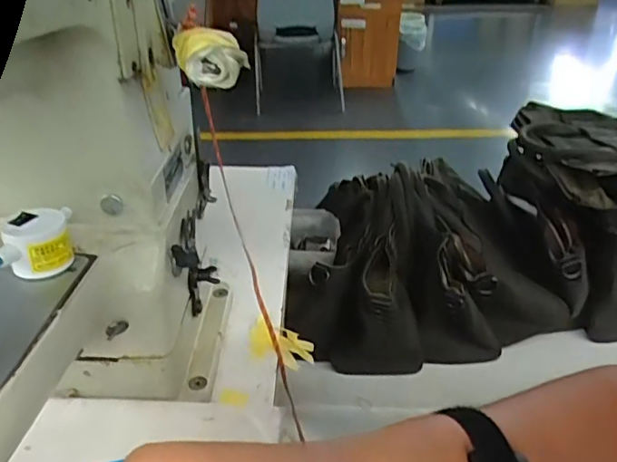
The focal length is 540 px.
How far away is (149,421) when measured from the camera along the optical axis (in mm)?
394

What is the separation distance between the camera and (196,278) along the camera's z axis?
462 mm

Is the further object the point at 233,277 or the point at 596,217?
the point at 596,217

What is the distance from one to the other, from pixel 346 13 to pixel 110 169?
2.538 meters

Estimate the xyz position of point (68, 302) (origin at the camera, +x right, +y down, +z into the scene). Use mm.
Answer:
(-139, 41, 315)

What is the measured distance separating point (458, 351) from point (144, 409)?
18.86 inches

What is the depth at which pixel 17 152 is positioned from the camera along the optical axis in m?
0.356

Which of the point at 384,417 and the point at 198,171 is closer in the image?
the point at 198,171

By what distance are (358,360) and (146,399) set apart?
1.229 feet

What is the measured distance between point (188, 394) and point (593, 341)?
635 millimetres

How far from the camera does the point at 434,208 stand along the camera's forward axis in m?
0.719

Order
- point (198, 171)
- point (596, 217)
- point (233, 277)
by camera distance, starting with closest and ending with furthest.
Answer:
point (198, 171), point (233, 277), point (596, 217)

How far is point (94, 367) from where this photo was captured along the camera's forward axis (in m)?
0.409

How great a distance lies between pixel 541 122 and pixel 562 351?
0.341m

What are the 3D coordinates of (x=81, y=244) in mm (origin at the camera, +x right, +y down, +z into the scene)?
(-157, 9, 374)

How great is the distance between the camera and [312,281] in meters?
0.669

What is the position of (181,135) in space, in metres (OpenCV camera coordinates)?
(-0.105, -0.079, 0.447)

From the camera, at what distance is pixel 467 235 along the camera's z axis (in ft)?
2.435

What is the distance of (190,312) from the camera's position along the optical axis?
1.558 ft

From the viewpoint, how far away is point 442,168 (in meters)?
0.851

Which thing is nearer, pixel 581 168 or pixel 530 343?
pixel 581 168

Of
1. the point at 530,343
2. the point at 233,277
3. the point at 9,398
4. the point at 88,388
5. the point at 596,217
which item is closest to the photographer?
the point at 9,398

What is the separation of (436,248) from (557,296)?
19.1 centimetres
